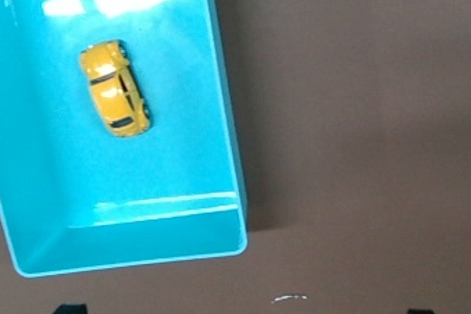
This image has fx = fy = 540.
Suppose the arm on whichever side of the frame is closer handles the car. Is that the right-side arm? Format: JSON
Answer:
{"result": "no"}
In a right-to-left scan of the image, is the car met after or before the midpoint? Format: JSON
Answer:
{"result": "after"}
